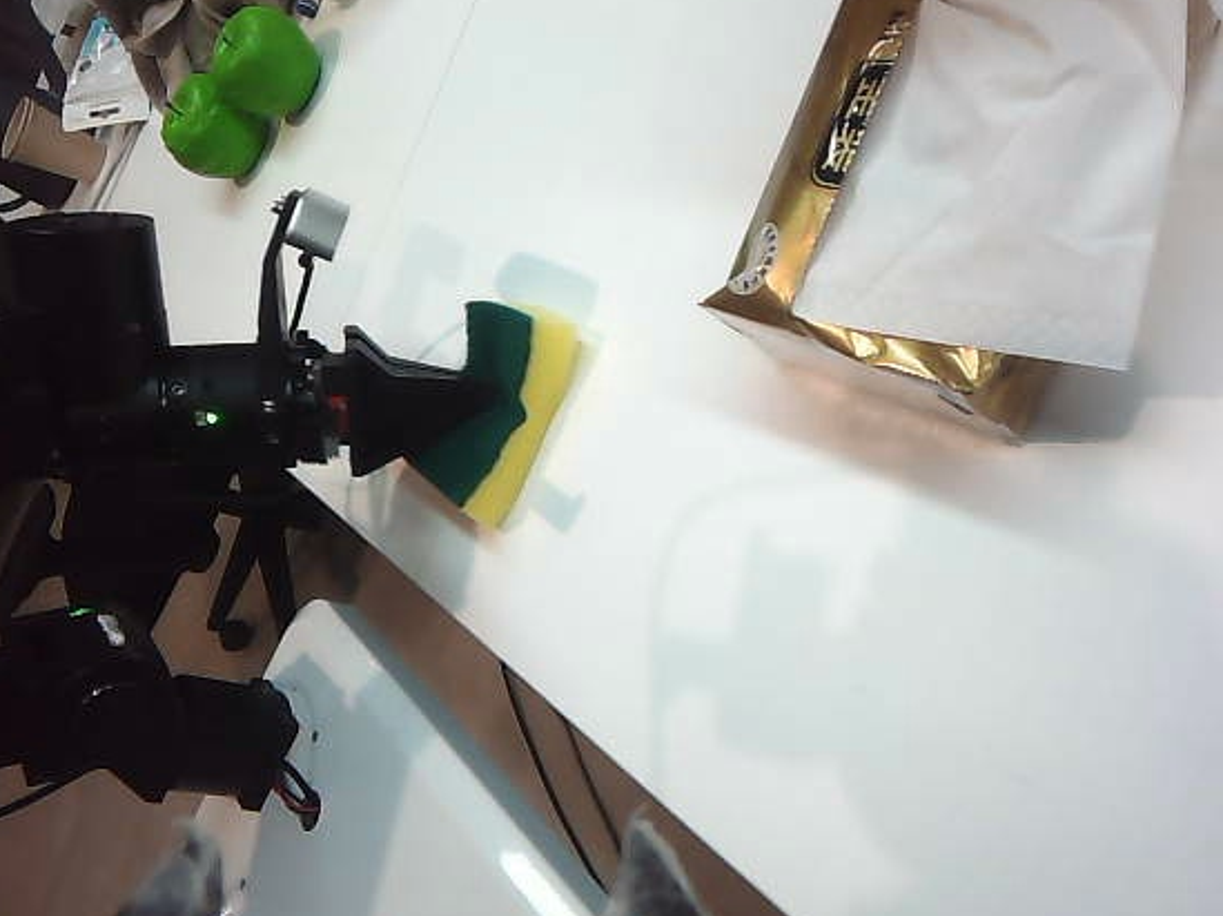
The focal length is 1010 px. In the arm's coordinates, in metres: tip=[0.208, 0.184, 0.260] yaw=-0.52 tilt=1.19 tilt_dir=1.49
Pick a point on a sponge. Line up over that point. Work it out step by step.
Sponge: pixel (504, 408)
Spot straight below the gripper: (1216, 912)
Offset right in the picture ≈ -0.246 m
Offset up in the picture ≈ 0.220 m
Picture right, in the arm's axes = (cos(yaw), sin(yaw)) = (cos(-0.52), sin(-0.52)) = (0.868, -0.497)
Picture up, in the arm's axes = (-sin(yaw), cos(yaw)) = (0.497, 0.868)
Move = offset right × picture right + offset up × picture up = -0.246 × (0.868, -0.497) + 0.220 × (0.497, 0.868) = (-0.104, 0.313) m
Goal = tip + move = (0.208, 0.184) + (-0.104, 0.313) = (0.104, 0.497) m
Distance to move = √((-0.104)² + 0.313²) = 0.330 m
Lined up to begin with (within 0.02 m)? 0.330 ≥ 0.02, so no
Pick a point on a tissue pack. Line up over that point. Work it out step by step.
Tissue pack: pixel (979, 181)
Spot straight below the gripper: (1216, 912)
Offset right in the picture ≈ 0.003 m
Offset up in the picture ≈ 0.180 m
Picture right, in the arm's axes = (cos(yaw), sin(yaw)) = (cos(-0.52), sin(-0.52)) = (0.868, -0.497)
Picture up, in the arm's axes = (-sin(yaw), cos(yaw)) = (0.497, 0.868)
Move = offset right × picture right + offset up × picture up = 0.003 × (0.868, -0.497) + 0.180 × (0.497, 0.868) = (0.092, 0.155) m
Goal = tip + move = (0.208, 0.184) + (0.092, 0.155) = (0.300, 0.339) m
Distance to move = √(0.092² + 0.155²) = 0.180 m
Lined up to begin with (within 0.02 m)? 0.180 ≥ 0.02, so no
